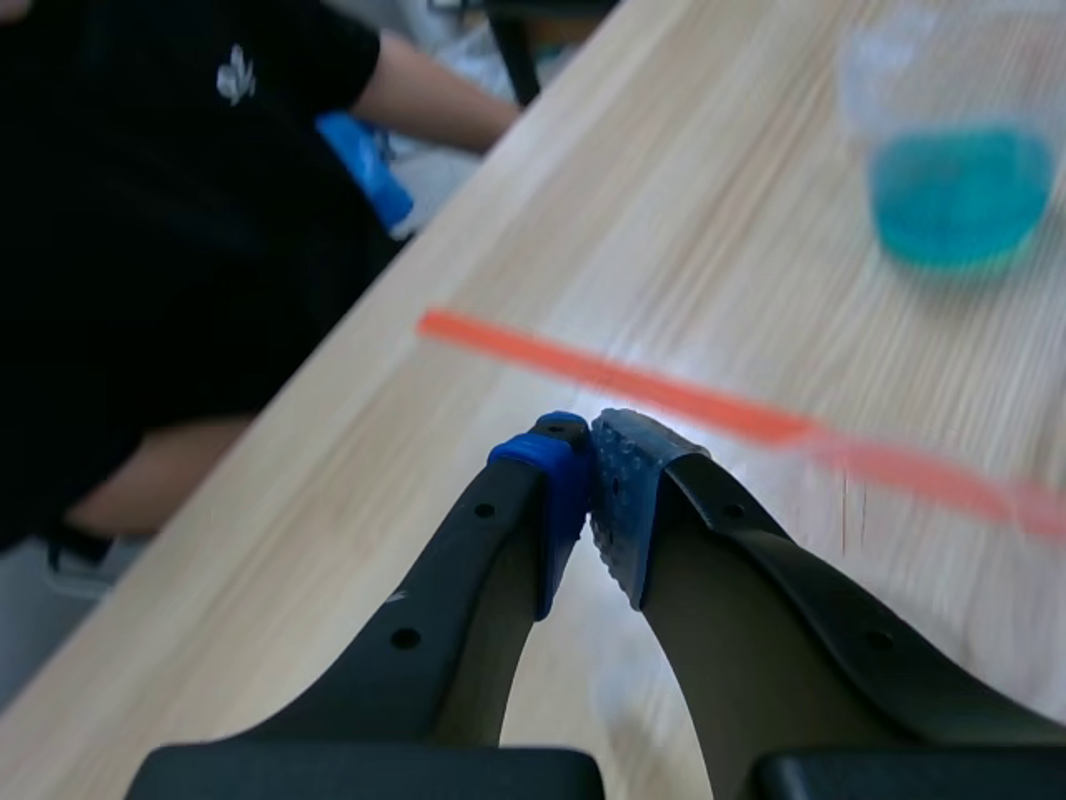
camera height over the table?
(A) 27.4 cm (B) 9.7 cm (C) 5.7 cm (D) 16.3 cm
A
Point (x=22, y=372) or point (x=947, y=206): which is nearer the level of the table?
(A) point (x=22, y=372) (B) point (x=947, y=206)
B
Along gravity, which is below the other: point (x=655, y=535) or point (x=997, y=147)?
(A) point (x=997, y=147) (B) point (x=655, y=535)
A
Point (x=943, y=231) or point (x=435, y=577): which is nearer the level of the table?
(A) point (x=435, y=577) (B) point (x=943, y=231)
B
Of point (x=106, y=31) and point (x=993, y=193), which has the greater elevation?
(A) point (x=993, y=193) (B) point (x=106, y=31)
B
